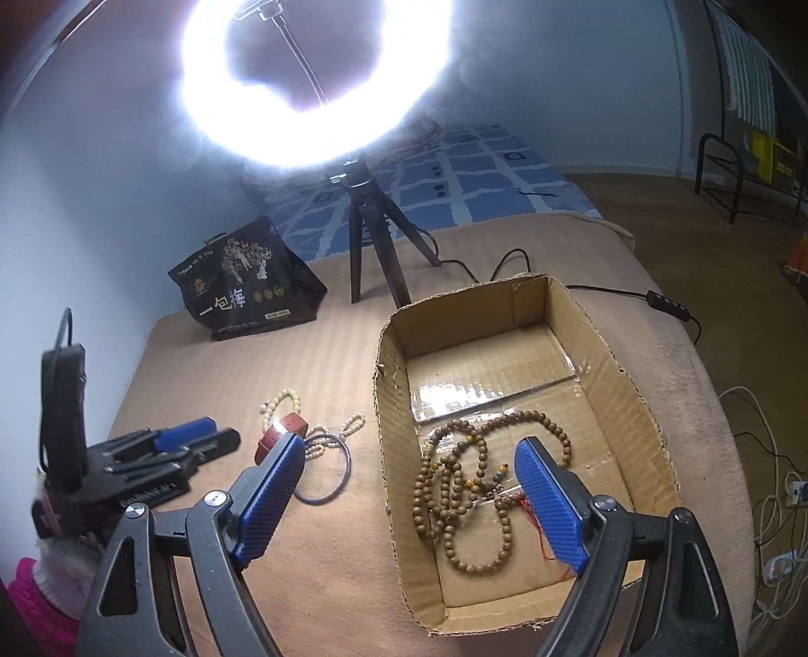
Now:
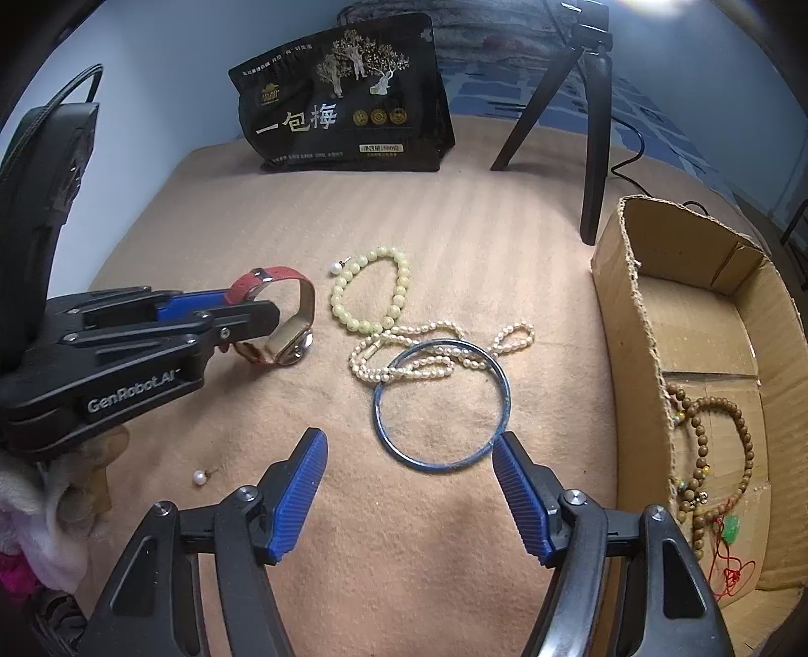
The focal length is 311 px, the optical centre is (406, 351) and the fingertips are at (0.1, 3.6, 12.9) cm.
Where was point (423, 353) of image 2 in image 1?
[309, 445]
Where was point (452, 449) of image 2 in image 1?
[326, 490]
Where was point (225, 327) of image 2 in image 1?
[201, 453]
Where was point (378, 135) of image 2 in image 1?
[272, 306]
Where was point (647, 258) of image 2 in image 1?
[437, 338]
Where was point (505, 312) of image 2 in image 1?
[349, 409]
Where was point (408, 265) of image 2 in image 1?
[298, 397]
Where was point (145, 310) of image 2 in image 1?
[148, 444]
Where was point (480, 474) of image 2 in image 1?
[339, 500]
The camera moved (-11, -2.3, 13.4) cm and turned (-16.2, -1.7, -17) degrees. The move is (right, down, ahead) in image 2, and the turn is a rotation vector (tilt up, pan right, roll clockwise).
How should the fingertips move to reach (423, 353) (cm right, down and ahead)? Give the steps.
Same point in image 1: (309, 445)
Lens distortion: too large to triangulate
Depth ~ 17.1 cm
Right of the camera = (x - centre x) * depth / focal length = (423 - 406) * 17.1 / 311 = 0.9 cm
Down from the camera = (y - centre y) * depth / focal length = (353 - 351) * 17.1 / 311 = 0.1 cm
Offset = (right, down, depth) - fingertips = (0.9, 0.1, 17.1) - (0.1, 3.6, 12.9) = (0.8, -3.5, 4.2) cm
If I closed now, would that point be between the fingertips? no
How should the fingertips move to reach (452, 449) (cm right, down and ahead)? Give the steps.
Same point in image 1: (326, 490)
Lens distortion: too large to triangulate
Depth ~ 14.5 cm
Right of the camera ~ 2.2 cm
Down from the camera ~ 4.8 cm
Offset = (right, down, depth) - fingertips = (2.2, 4.8, 14.5) - (0.1, 3.6, 12.9) = (2.1, 1.2, 1.6) cm
If I closed now, would that point be between the fingertips? maybe
